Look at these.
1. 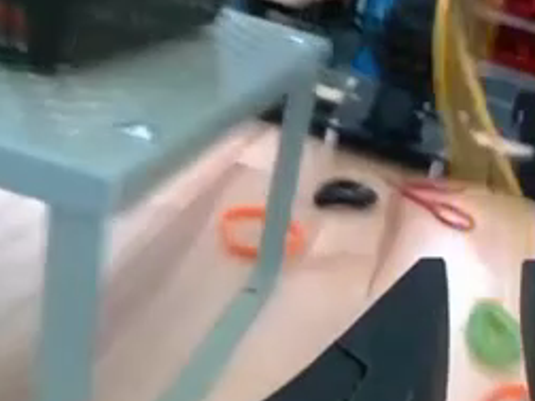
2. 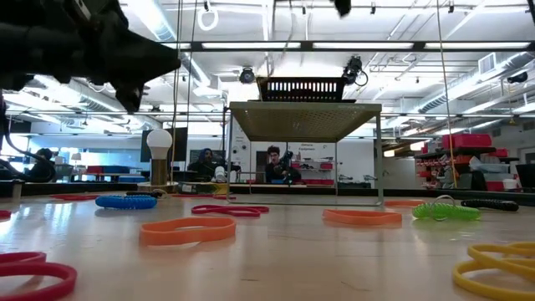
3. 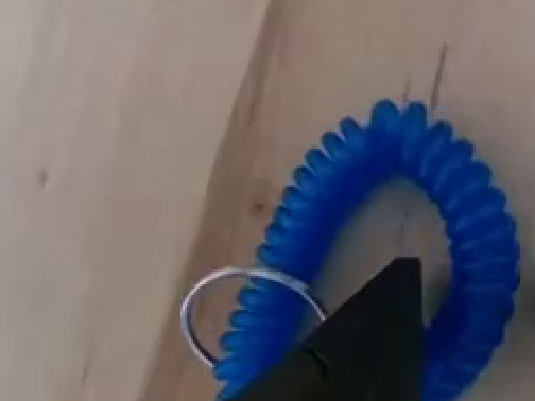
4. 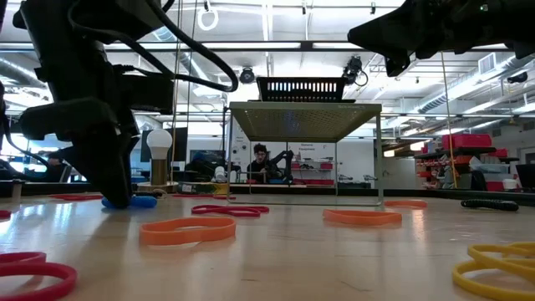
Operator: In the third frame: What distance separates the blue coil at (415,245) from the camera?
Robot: It's about 0.11 m away.
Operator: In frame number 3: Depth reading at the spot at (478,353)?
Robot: 0.10 m or so.
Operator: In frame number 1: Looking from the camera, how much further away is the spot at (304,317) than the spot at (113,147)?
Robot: The spot at (304,317) sits 0.22 m further back.
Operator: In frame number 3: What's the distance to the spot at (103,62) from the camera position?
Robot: 0.13 m.
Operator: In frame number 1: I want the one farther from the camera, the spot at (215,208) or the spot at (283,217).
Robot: Farther: the spot at (215,208)
